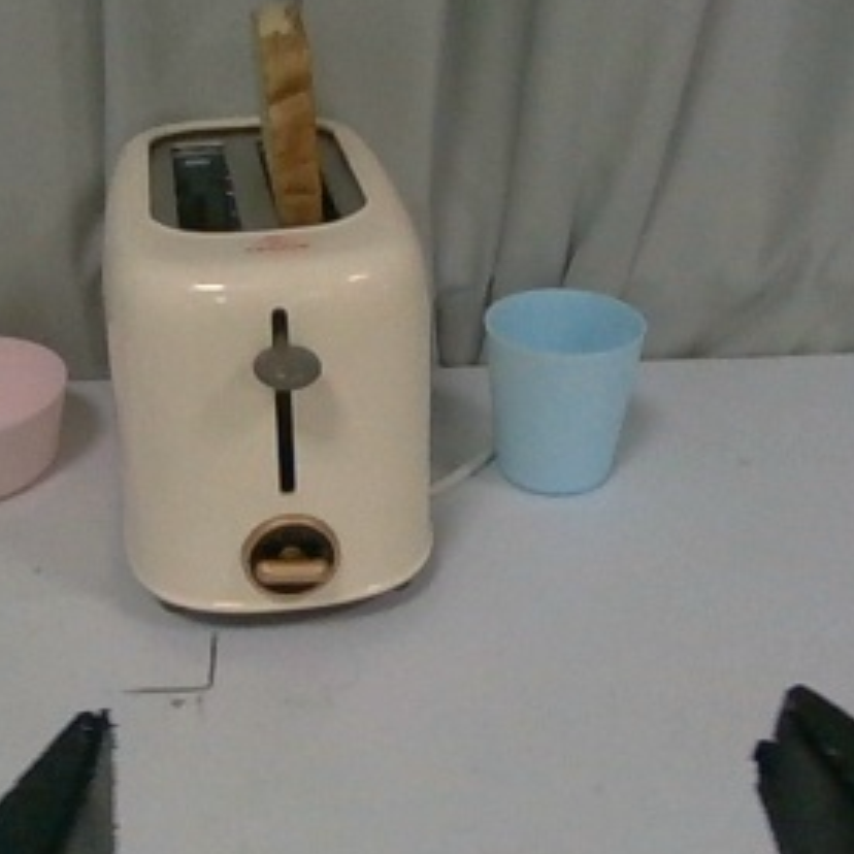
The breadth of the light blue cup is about 2.5 inches.
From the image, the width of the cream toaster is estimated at 4.9 inches.
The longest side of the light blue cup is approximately 4.1 inches.
